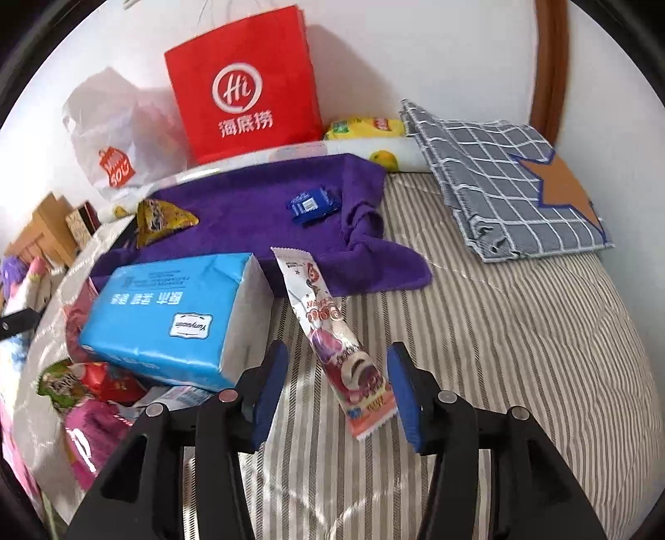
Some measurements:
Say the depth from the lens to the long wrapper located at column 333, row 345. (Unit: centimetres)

It's roughly 13.2 centimetres from the lens.

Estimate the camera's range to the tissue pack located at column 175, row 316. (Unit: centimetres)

Around 12.8 centimetres.

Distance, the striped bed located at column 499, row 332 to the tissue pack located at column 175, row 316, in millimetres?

It comes to 223 millimetres.

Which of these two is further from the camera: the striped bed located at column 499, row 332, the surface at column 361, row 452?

The striped bed located at column 499, row 332 is the more distant one.

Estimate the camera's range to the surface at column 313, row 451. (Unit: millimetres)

The camera is 128 millimetres from the surface at column 313, row 451.

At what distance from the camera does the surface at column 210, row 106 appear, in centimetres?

29.9 centimetres.

